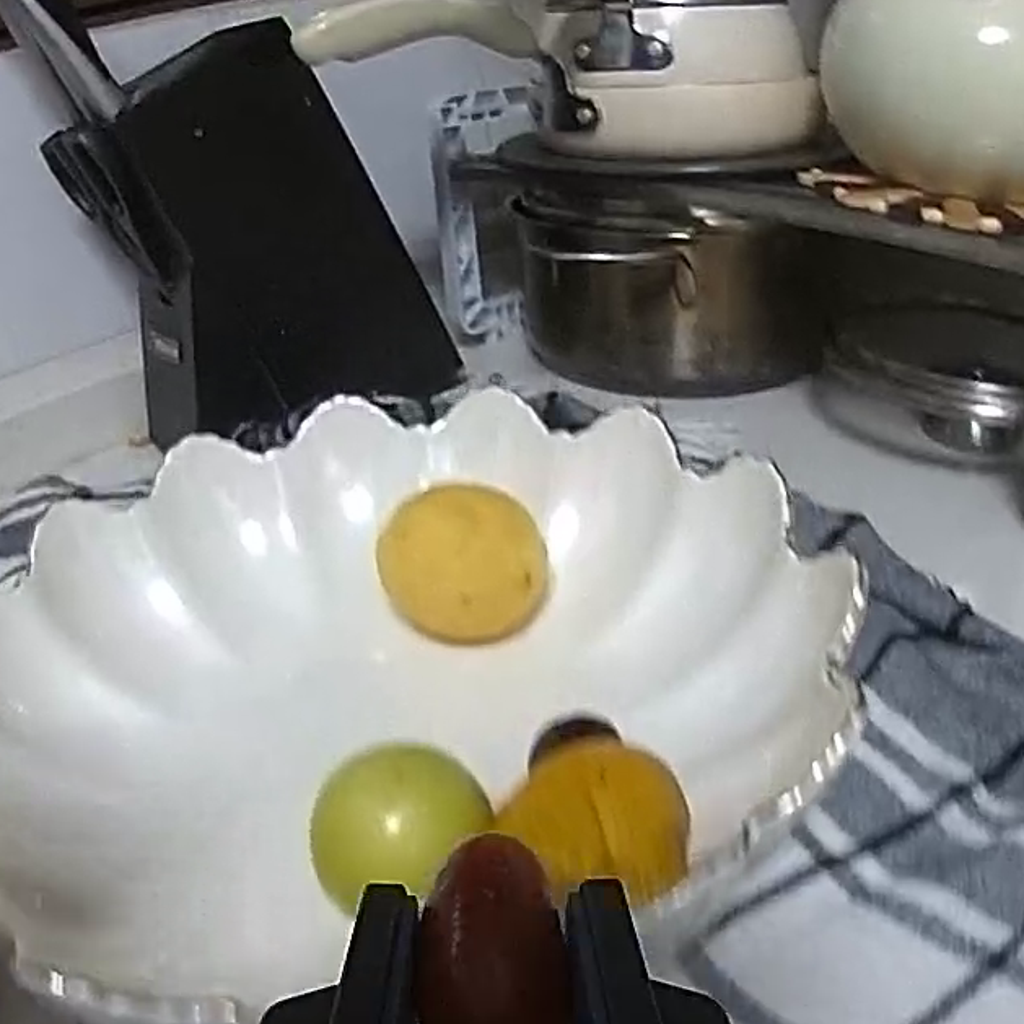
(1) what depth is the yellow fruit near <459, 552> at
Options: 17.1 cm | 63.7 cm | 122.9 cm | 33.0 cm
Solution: 33.0 cm
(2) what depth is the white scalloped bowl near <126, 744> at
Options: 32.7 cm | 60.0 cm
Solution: 32.7 cm
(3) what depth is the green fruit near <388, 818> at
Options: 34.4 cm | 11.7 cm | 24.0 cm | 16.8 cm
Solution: 24.0 cm
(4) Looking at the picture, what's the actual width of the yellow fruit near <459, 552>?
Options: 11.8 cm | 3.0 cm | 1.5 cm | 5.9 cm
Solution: 5.9 cm
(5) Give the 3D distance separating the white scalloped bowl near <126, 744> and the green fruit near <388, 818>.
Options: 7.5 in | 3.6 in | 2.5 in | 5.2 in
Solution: 5.2 in
